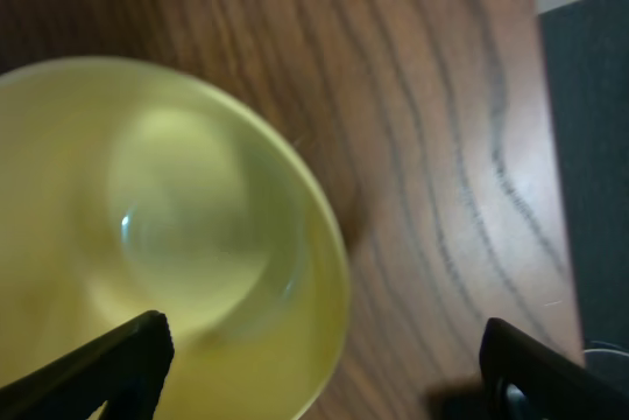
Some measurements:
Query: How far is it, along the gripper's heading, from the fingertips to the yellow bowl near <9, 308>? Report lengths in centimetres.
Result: About 1.6 cm, forward only.
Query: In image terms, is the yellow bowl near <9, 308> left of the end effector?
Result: yes
